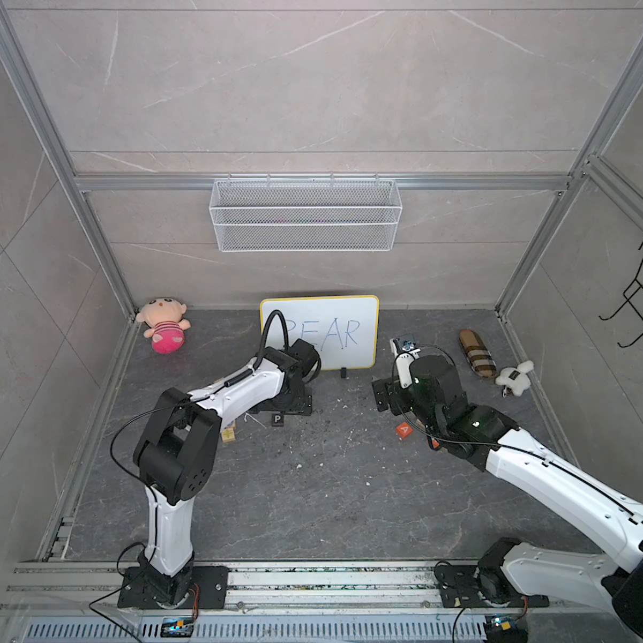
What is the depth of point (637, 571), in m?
0.40
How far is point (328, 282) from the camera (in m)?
1.19
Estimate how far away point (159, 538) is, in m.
0.59
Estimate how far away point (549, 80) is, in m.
0.79
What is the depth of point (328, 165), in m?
0.92
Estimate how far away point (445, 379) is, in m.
0.57
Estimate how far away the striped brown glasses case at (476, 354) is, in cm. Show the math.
True span ≈ 16.7 cm
Edges: (461, 329), (491, 379)
Span in the image = √((491 − 461)² + (379 − 329)²) = 58 px
Focal length ≈ 390 px
Depth = focal length × true span ÷ span in the image = 390 × 16.7 ÷ 58 = 112.3 cm
